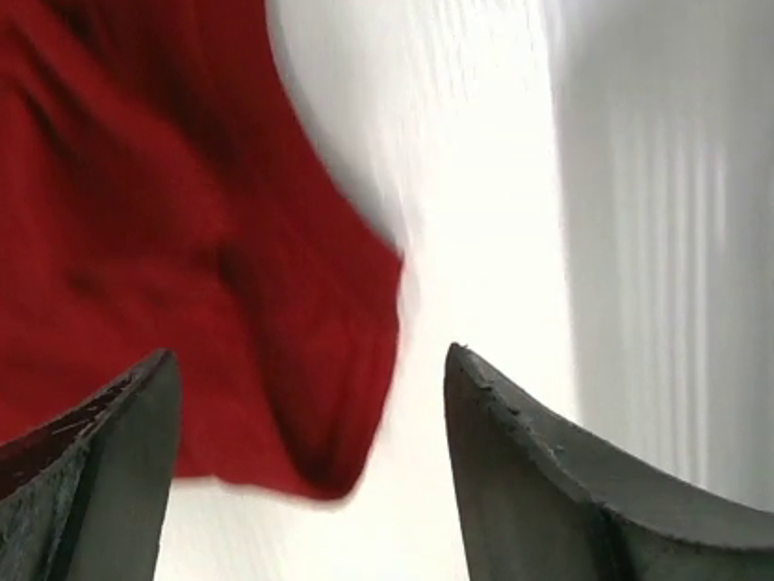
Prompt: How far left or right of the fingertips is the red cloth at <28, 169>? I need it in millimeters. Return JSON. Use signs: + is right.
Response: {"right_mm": -85}

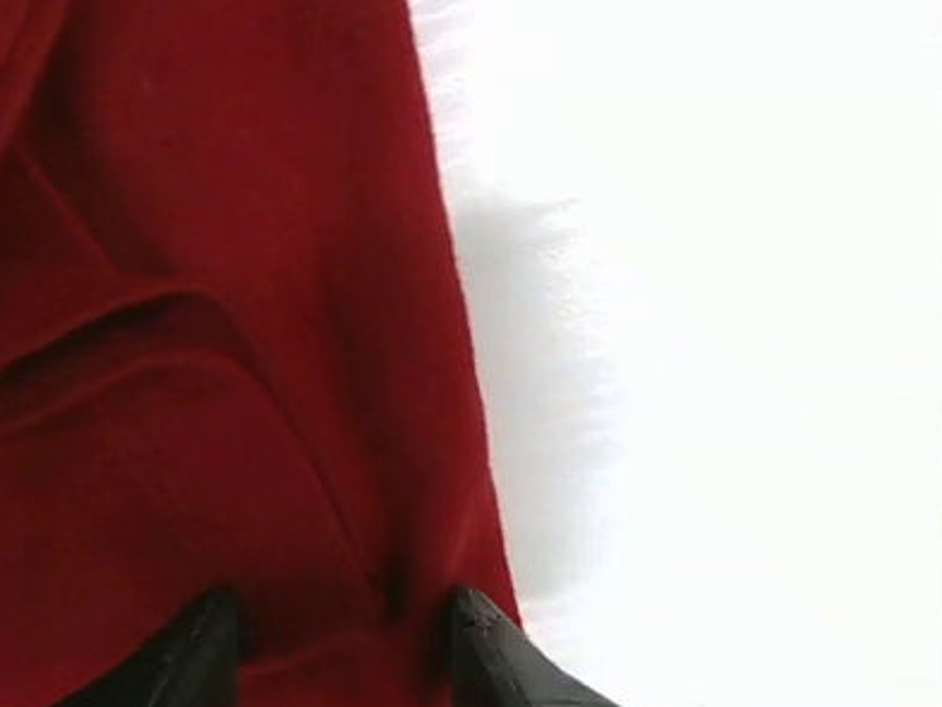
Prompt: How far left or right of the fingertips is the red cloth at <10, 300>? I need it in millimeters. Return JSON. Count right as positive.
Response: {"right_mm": -44}

